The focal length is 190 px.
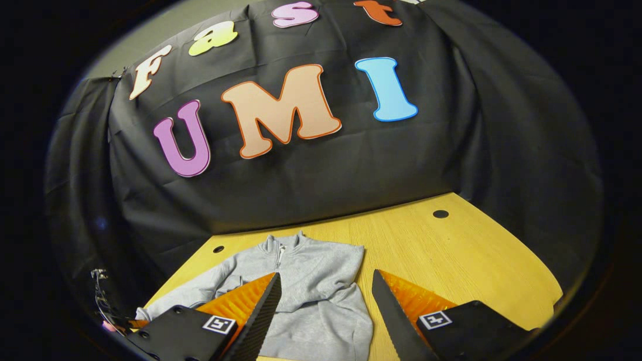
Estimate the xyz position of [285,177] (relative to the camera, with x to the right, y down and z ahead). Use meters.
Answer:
(-0.124, -0.012, 0.660)

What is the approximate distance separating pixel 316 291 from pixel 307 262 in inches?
5.07

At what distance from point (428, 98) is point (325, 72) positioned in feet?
1.34

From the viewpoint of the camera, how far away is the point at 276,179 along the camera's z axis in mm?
663

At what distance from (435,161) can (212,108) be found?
87.2 centimetres

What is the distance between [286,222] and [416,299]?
2.121 feet

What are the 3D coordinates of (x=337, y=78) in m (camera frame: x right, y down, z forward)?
(0.059, -0.425, 0.599)

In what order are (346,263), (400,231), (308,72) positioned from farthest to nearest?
1. (308,72)
2. (400,231)
3. (346,263)

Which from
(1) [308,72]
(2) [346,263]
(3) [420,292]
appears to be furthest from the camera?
(1) [308,72]

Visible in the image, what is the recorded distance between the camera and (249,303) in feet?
0.28

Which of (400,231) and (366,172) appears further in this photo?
(366,172)

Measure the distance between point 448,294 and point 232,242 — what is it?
28.15 inches

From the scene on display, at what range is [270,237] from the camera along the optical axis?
601 mm

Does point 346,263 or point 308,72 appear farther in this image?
point 308,72

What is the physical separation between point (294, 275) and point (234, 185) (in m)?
0.45

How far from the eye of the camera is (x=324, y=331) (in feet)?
0.71

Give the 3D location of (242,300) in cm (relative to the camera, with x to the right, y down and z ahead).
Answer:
(-4.9, 8.2, 8.7)

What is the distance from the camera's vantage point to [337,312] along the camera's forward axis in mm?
259

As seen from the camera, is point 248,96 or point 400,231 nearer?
point 400,231

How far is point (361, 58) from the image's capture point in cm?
58.7

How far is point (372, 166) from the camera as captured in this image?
25.07 inches

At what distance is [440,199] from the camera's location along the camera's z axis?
0.59 m

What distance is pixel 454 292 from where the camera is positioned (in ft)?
0.71
